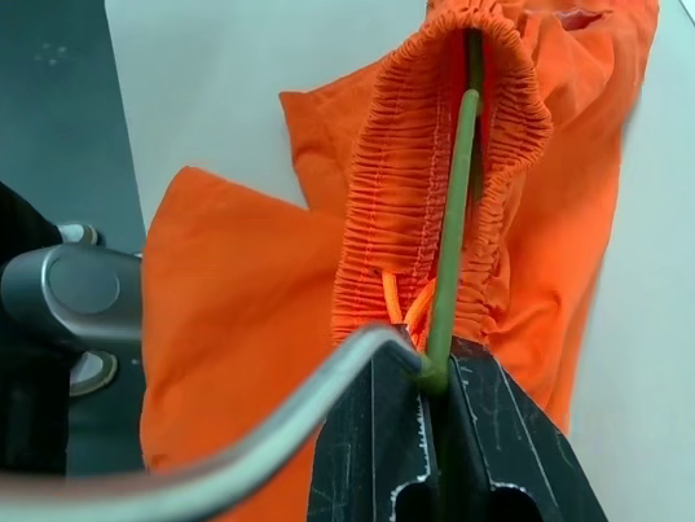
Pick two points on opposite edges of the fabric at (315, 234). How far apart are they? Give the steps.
Physical size ≈ 25.8 cm
Opposite edges: (149, 234), (608, 234)
Size in the image = 608 − 149 = 459 px
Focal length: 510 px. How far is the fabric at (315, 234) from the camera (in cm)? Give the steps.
Depth = focal length × physical size ÷ size in the image = 510 × 25.8 ÷ 459 = 28.7 cm
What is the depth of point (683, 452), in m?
0.260
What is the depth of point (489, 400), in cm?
7.2
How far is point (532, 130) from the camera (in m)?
0.119
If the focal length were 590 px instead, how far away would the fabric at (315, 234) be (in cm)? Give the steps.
Depth = focal length × physical size ÷ size in the image = 590 × 25.8 ÷ 459 = 33.2 cm
